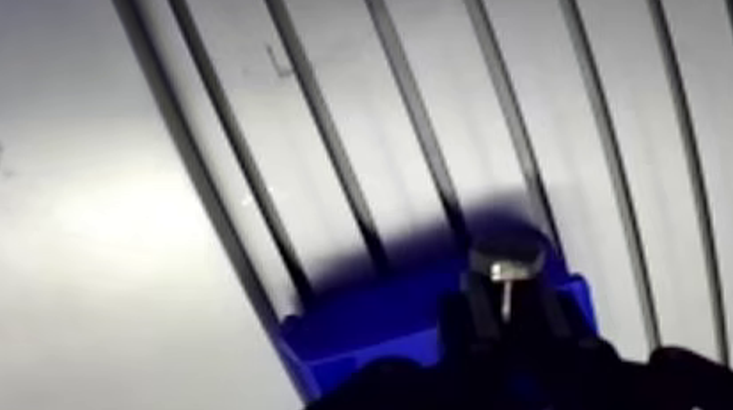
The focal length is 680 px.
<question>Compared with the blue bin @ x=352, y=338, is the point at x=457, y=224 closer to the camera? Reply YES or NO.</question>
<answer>NO</answer>
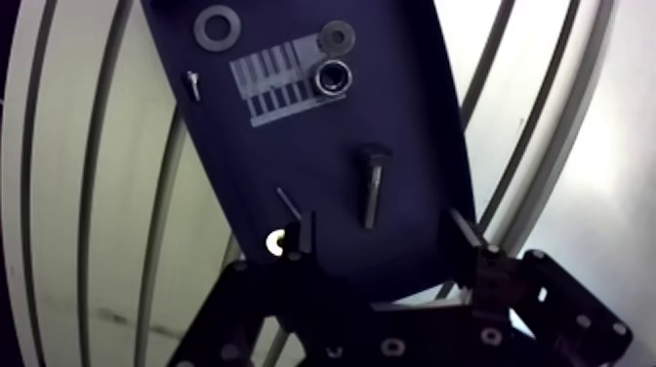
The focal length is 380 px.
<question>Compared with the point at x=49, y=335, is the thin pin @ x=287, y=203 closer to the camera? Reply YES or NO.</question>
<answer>YES</answer>
